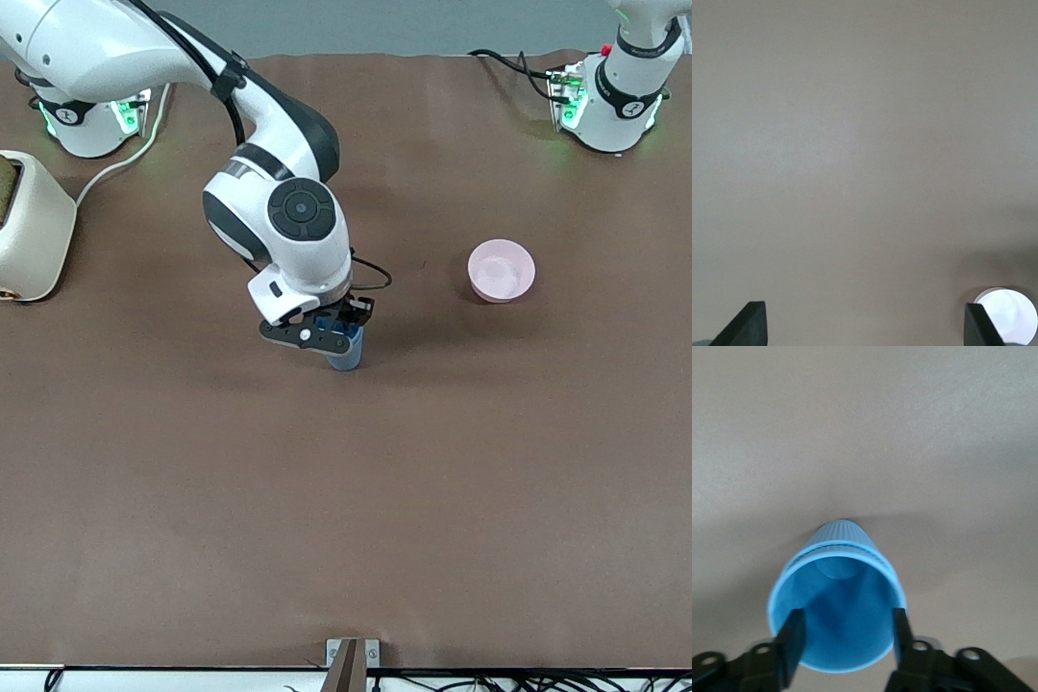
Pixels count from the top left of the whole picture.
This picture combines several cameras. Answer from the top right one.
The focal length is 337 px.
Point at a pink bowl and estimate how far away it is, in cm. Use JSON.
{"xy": [1009, 314], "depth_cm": 63.4}
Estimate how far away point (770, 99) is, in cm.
62.8
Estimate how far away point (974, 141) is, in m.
0.617
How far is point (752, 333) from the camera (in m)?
0.138
